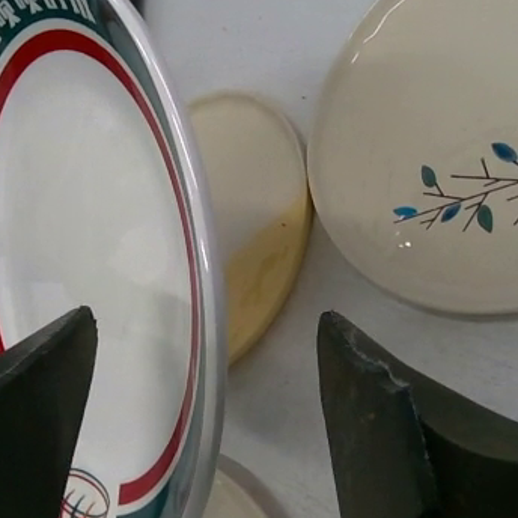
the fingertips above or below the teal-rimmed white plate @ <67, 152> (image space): Below.
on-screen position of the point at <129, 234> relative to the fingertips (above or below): Above.
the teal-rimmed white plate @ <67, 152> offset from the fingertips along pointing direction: 7 cm.
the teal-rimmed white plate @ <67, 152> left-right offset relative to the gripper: 5 cm to the left.
